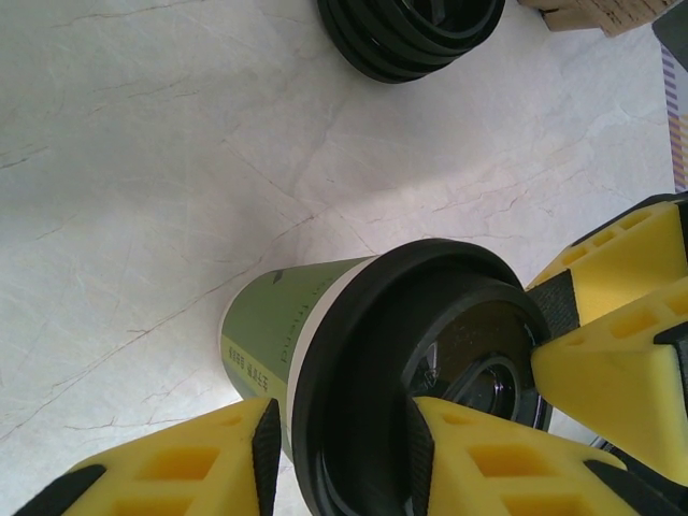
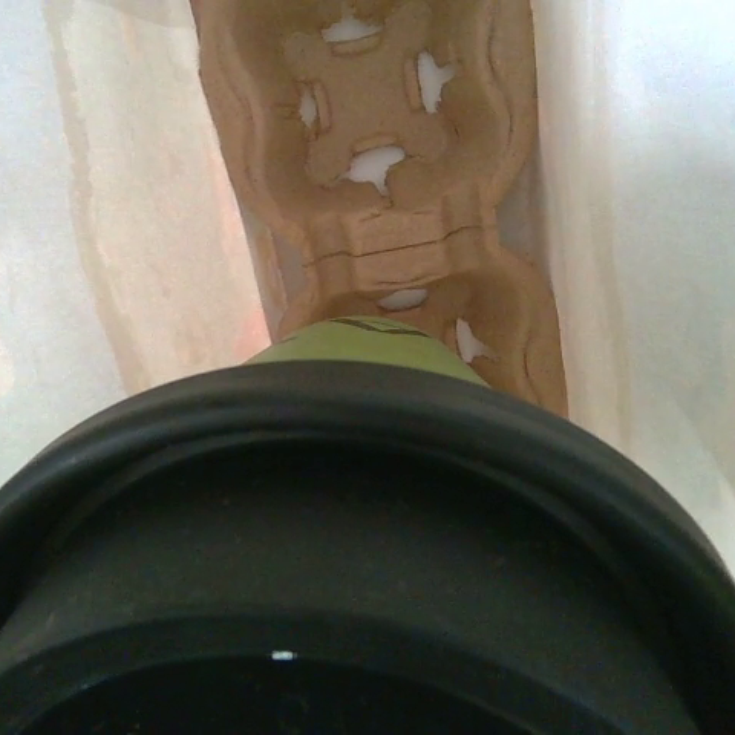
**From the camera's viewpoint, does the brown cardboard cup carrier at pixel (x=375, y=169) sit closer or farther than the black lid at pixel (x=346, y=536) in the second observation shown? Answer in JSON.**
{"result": "farther"}

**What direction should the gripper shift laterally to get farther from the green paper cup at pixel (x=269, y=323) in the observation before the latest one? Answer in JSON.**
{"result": "right"}

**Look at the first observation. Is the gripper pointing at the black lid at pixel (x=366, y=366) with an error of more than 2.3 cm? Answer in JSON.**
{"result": false}

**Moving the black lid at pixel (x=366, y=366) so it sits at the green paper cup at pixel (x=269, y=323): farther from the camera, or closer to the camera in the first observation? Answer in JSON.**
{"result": "farther"}

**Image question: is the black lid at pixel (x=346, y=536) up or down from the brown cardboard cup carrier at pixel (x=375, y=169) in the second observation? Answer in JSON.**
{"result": "down"}

